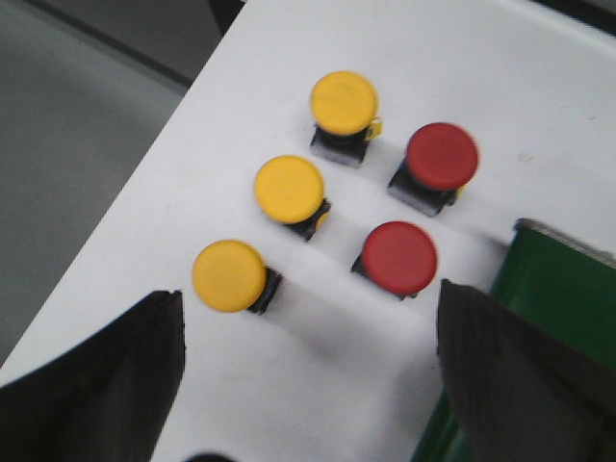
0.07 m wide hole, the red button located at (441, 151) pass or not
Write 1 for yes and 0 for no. 1
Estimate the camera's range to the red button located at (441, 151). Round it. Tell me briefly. The camera is separated from the red button located at (441, 151) by 10 in.
